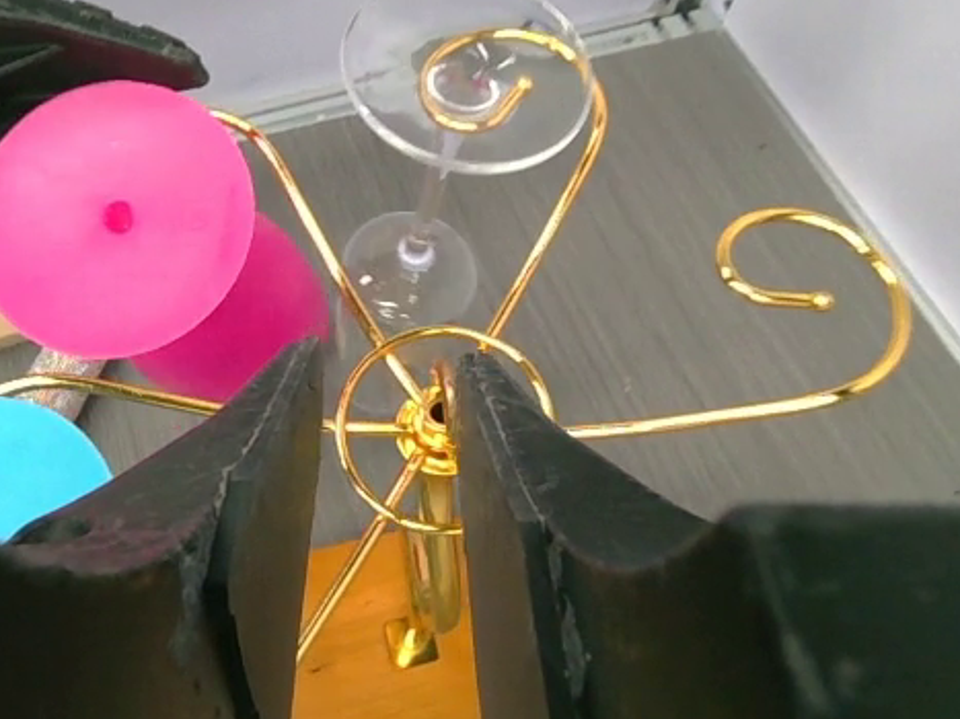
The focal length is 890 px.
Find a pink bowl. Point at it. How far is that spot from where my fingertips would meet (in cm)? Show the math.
Where the fingertips would meet: pixel (381, 364), depth ≈ 14.9 cm
Pink bowl: pixel (114, 204), depth ≈ 23.8 cm
Ahead = object depth - fingertip depth = 23.8 - 14.9 = 8.9 cm
Right of the fingertips ≈ -7.3 cm
Down from the fingertips ≈ -3.3 cm
Distance = √(ahead² + right² + down²) = √(8.9² + (-7.3)² + (-3.3)²) = 12.0 cm
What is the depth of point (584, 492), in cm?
8.4
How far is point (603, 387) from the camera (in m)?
0.590
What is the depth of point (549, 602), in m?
0.060
